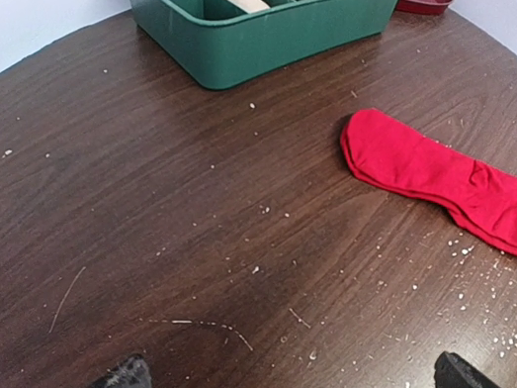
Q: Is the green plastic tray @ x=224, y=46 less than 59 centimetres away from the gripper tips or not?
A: Yes.
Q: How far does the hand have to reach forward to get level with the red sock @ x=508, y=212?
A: 17.9 centimetres.
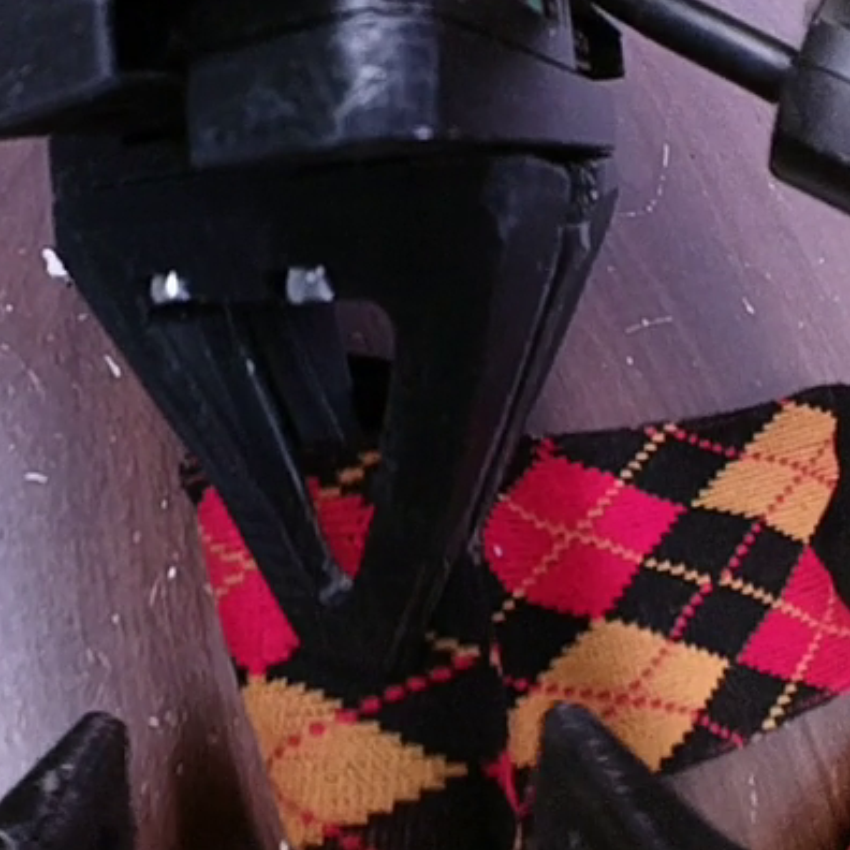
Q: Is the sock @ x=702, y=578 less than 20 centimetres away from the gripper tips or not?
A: Yes.
